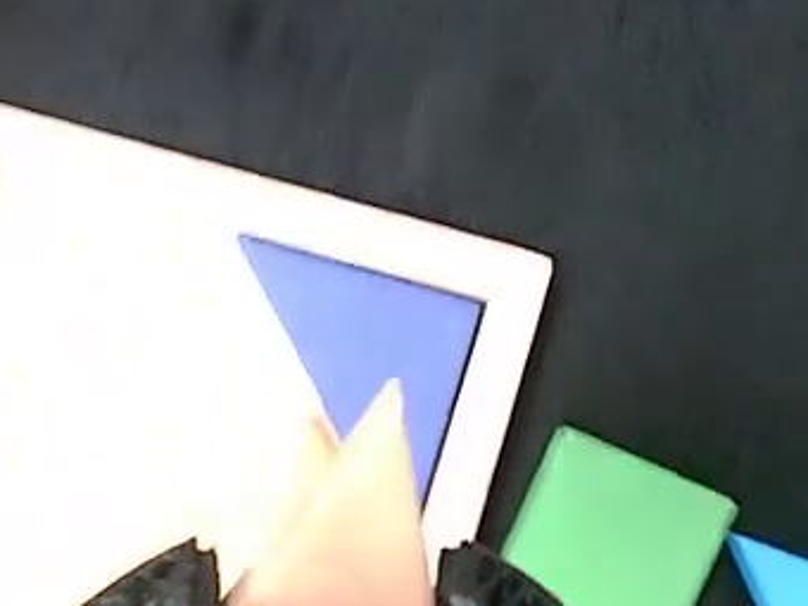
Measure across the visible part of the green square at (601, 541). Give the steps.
Physical size ≈ 3.8 cm
Endpoints: (521, 504), (702, 588)
Apparent size = √((702 − 521)² + (588 − 504)²) = 200 px
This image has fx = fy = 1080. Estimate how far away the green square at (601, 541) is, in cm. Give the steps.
Distance from the camera = focal length × physical size ÷ apparent size = 1080 × 3.8 ÷ 200 = 20.5 cm
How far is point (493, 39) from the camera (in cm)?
20.9
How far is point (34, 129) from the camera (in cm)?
20.7
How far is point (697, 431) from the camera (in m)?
0.21
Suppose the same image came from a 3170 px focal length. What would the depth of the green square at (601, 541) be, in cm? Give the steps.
Distance from the camera = focal length × physical size ÷ apparent size = 3170 × 3.8 ÷ 200 = 60.2 cm
